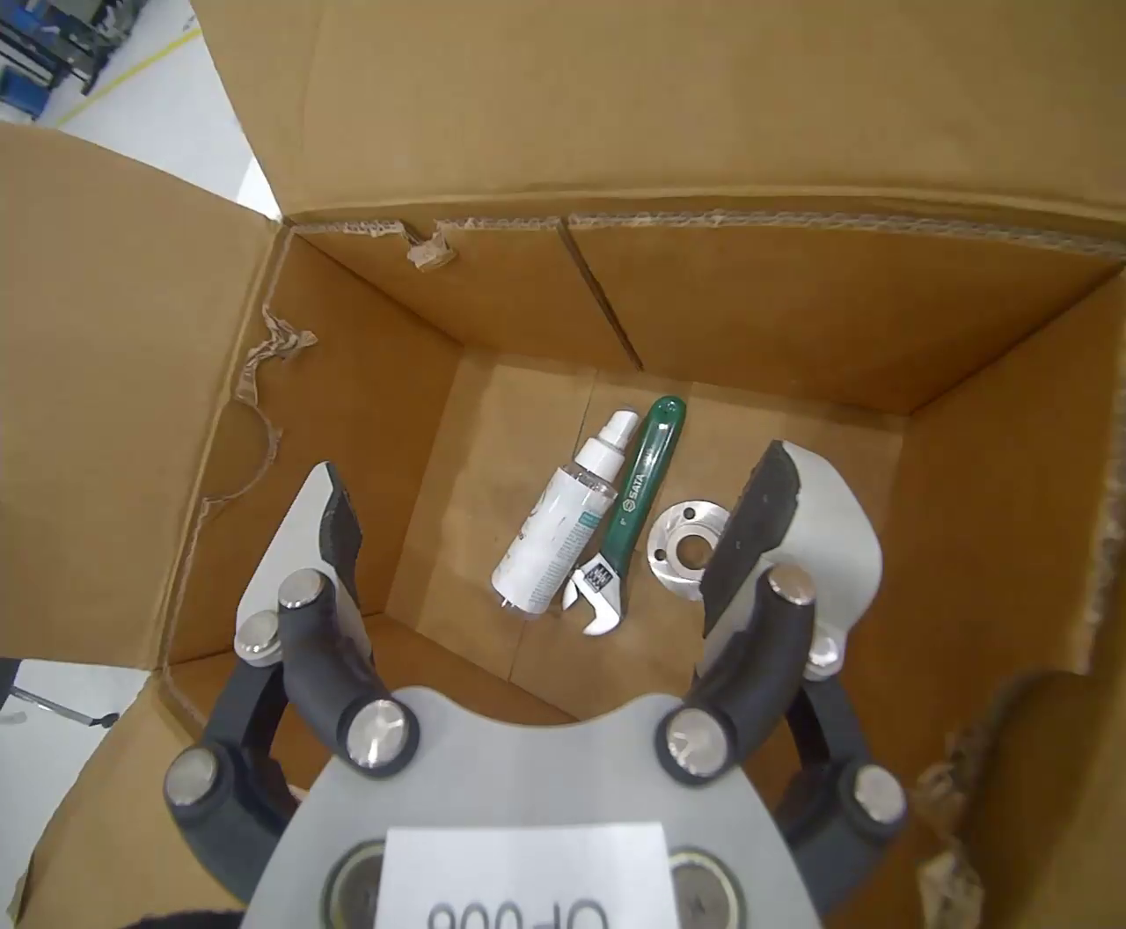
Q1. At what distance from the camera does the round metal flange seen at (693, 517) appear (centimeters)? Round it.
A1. 24 cm

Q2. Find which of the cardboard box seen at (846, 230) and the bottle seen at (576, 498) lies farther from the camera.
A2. the bottle

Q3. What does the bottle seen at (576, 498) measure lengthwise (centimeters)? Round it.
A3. 14 cm

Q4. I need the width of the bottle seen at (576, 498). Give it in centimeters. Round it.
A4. 4 cm

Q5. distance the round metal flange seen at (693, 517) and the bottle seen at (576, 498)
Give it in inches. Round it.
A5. 3 in

